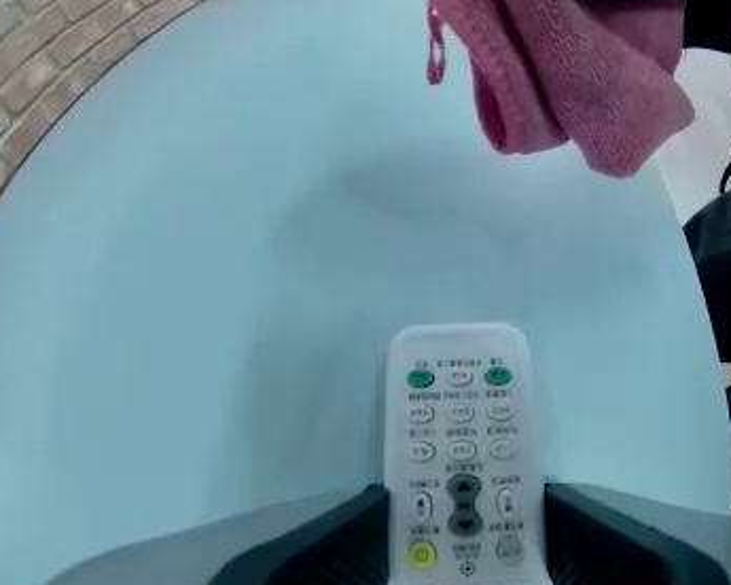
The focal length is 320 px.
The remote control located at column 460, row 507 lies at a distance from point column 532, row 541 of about 0.024 metres.
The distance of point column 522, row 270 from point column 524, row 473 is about 0.092 metres.
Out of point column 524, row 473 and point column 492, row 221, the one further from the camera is point column 492, row 221.
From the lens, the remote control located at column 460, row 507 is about 0.076 metres away.
